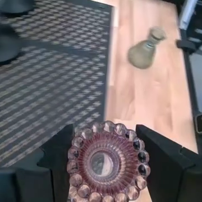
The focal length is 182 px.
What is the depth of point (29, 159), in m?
0.066
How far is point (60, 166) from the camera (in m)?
0.073
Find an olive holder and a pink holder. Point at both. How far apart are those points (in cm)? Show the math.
Olive holder: pixel (146, 50), depth: about 43.4 cm
Pink holder: pixel (104, 161), depth: about 8.6 cm
Gap in the image plane: about 20.1 cm
Depth gap = 43.4 - 8.6 = 34.8 cm
Distance = sqrt(gap in the image plane^2 + depth gap^2) = sqrt(20.1^2 + 34.8^2) = 40.2 cm
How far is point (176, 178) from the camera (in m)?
0.064
